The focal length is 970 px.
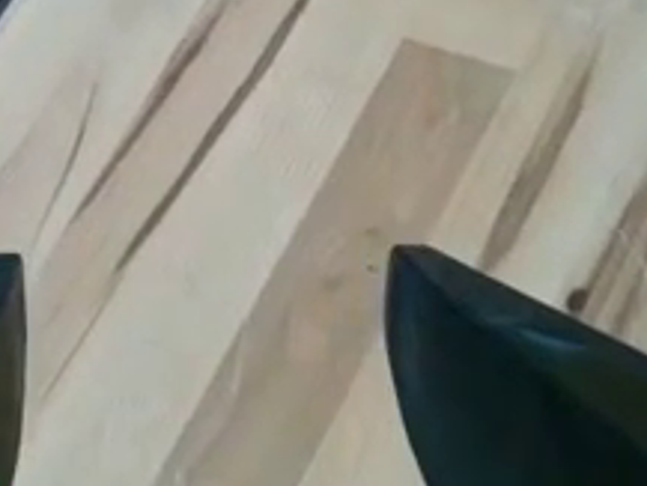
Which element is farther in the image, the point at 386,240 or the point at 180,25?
the point at 180,25

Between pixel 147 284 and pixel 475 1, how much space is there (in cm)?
16.4

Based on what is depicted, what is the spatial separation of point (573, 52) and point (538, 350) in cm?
29.2

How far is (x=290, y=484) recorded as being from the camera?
12.96 inches

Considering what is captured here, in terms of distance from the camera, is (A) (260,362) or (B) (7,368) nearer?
(B) (7,368)

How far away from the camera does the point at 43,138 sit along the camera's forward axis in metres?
0.404

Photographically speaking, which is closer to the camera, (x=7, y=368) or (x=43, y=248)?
(x=7, y=368)

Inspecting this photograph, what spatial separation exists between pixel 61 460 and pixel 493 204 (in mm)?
177

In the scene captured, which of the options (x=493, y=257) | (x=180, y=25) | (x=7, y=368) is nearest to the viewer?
(x=7, y=368)

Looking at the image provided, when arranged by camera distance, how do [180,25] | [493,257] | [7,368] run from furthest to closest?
[180,25] → [493,257] → [7,368]

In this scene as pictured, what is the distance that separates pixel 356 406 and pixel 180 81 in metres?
0.152

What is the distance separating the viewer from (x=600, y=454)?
0.250 feet

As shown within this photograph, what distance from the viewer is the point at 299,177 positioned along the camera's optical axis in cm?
36.9

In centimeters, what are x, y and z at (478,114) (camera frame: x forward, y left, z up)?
(36.1, -5.3, 4.6)

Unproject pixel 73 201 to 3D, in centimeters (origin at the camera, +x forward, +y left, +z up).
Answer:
(38.9, 10.3, 1.7)

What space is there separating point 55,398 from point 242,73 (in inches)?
5.83

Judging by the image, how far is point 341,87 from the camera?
0.379 meters

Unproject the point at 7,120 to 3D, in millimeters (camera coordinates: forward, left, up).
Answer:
(413, 140, 54)

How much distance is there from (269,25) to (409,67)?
62 mm

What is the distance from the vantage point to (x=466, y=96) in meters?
0.365

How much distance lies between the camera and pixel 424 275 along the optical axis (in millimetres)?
106

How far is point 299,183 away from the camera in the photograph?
36.8 centimetres

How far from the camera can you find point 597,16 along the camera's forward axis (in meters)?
0.365
